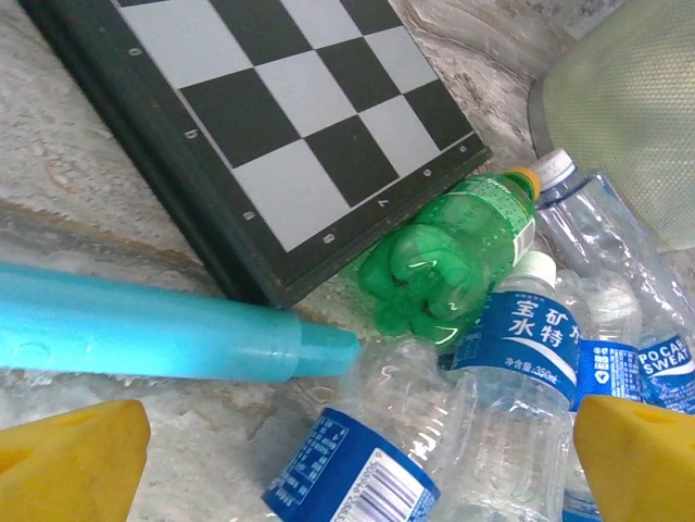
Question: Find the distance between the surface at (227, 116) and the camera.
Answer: 0.180 meters

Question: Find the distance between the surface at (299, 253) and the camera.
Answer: 0.179 meters

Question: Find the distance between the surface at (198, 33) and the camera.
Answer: 0.186 meters

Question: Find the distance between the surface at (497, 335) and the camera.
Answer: 0.218 meters

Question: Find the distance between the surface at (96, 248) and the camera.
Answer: 0.177 meters

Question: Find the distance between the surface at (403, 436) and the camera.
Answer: 0.157 meters

